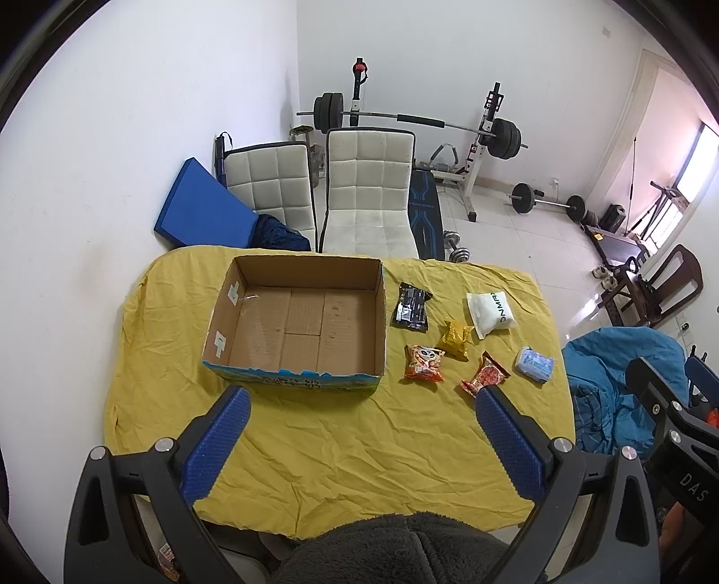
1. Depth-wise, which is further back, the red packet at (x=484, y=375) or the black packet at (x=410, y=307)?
black packet
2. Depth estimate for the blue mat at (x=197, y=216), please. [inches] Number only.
30.0
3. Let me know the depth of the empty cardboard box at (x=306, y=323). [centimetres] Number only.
59.1
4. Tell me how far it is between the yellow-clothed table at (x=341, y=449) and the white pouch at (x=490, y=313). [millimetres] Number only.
429
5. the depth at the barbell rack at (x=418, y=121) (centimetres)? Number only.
152.1
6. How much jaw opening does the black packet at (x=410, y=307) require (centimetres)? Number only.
6.9
